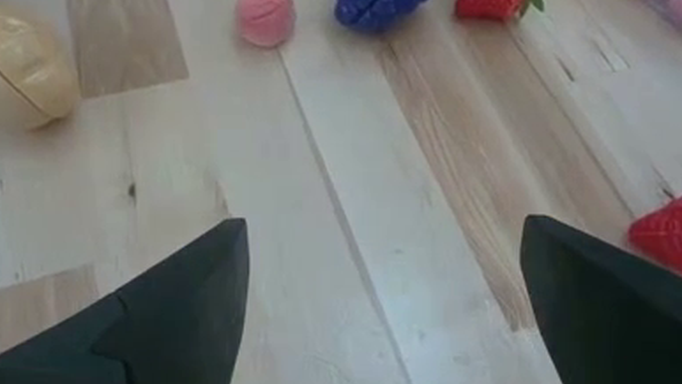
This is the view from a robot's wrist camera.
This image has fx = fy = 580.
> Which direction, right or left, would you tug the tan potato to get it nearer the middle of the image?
Right
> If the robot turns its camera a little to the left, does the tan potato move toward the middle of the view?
Yes
